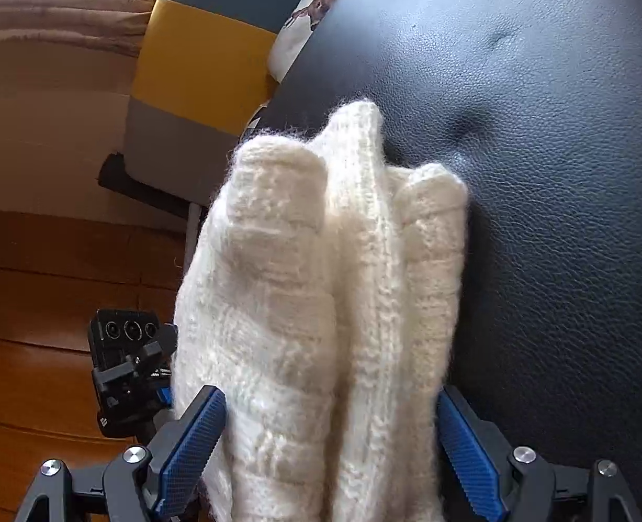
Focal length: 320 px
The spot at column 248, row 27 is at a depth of seventy-six centimetres.
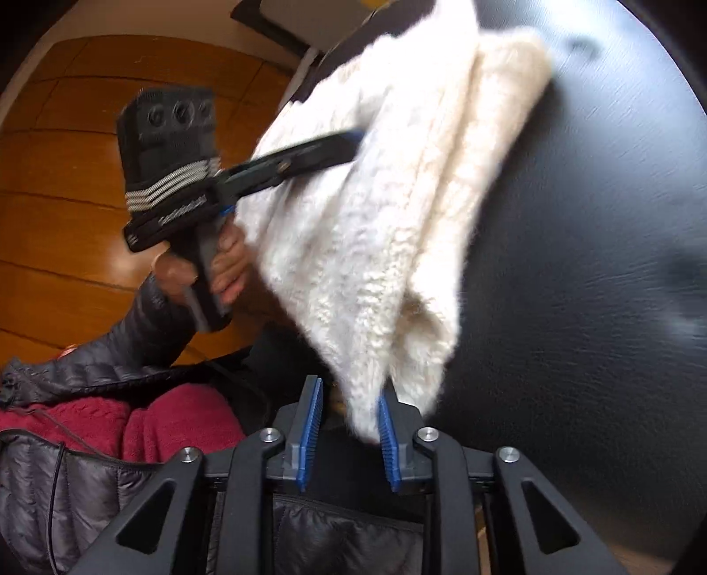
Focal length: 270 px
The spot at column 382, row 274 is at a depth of ten centimetres.
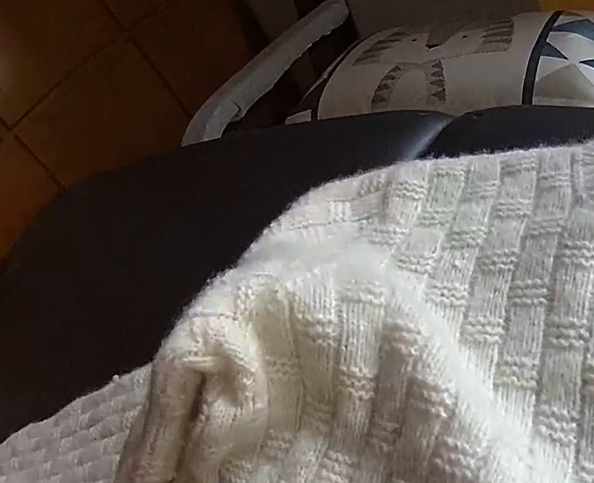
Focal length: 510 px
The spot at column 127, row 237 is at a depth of fifty-five centimetres.
